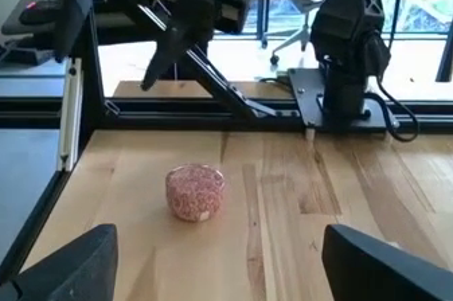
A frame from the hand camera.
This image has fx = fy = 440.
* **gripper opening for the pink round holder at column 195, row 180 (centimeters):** 5.7
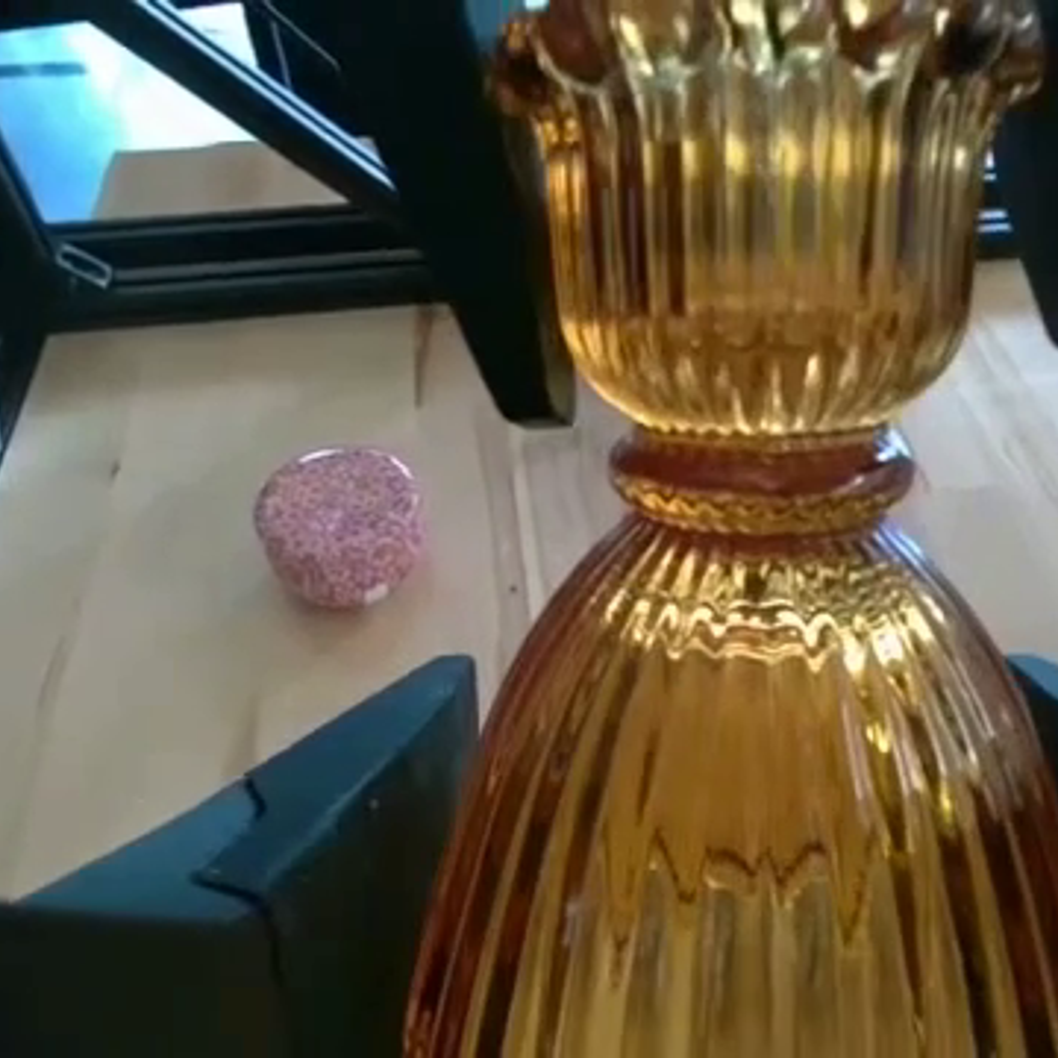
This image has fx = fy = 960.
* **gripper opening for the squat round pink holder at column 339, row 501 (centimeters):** 6.1
